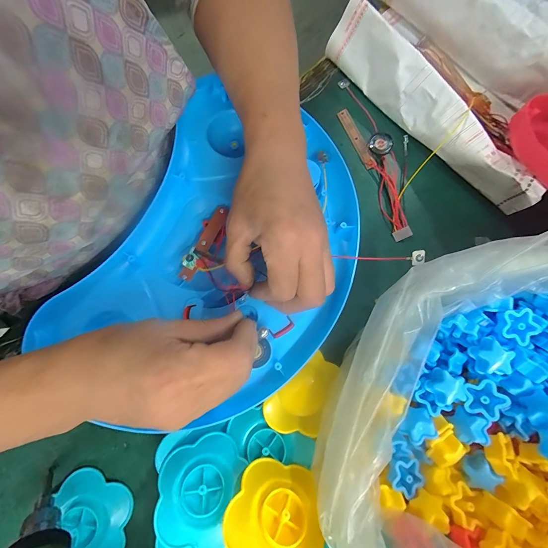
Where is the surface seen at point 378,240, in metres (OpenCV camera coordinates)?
(0.120, -0.038, 0.321)

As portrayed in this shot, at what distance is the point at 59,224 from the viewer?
187mm

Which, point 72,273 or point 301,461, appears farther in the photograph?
point 72,273

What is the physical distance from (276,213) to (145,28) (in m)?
0.141

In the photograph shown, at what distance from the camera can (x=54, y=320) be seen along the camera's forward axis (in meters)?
0.241

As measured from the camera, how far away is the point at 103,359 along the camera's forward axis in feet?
0.526

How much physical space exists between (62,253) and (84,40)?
5.40 inches

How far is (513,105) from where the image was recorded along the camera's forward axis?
0.360 m

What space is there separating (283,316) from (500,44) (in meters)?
0.409

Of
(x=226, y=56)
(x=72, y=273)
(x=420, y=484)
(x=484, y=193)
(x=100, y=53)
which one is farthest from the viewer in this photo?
(x=484, y=193)

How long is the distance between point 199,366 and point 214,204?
178 mm

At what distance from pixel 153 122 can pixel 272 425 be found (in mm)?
267

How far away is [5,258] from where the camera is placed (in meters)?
0.185

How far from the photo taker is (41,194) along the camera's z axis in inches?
6.80

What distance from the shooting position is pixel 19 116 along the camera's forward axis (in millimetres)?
149

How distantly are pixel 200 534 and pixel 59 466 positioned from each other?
15.5cm

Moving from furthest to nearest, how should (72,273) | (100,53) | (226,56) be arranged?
(72,273) → (226,56) → (100,53)

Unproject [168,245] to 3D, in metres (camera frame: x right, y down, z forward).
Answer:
(-0.105, -0.028, 0.277)

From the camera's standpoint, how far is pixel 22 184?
0.542ft

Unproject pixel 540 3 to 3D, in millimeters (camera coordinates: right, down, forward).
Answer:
(311, -317, 328)

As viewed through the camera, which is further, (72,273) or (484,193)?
(484,193)

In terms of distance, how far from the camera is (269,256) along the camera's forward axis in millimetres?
198

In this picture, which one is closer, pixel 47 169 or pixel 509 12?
pixel 47 169
